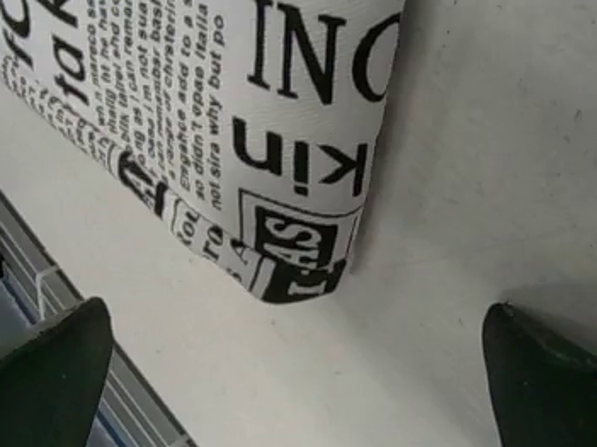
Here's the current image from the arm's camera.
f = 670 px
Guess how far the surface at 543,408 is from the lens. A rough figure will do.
In this image, the depth of the surface at 543,408 is roughly 11 cm.

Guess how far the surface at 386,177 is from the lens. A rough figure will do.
In this image, the depth of the surface at 386,177 is roughly 15 cm.

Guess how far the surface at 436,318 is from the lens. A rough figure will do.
In this image, the depth of the surface at 436,318 is roughly 16 cm.

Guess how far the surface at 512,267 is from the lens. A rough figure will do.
In this image, the depth of the surface at 512,267 is roughly 13 cm.

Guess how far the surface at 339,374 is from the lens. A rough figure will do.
In this image, the depth of the surface at 339,374 is roughly 20 cm.

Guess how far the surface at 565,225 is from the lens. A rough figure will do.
In this image, the depth of the surface at 565,225 is roughly 12 cm.

